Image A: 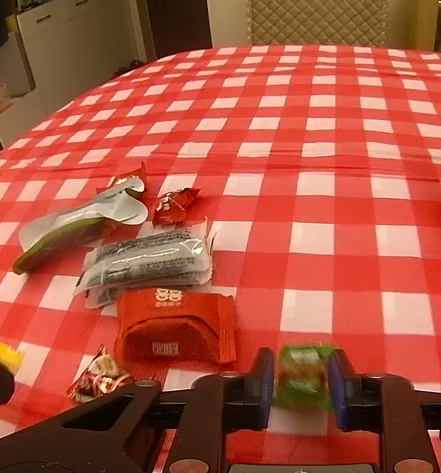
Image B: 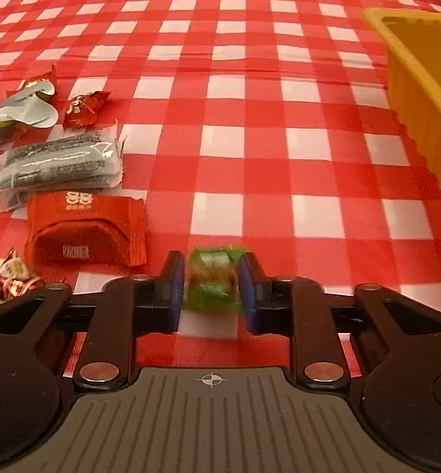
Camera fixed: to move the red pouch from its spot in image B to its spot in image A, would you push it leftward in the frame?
no
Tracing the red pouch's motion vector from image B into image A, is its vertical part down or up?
down
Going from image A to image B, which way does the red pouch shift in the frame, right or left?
left
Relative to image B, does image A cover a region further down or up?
up
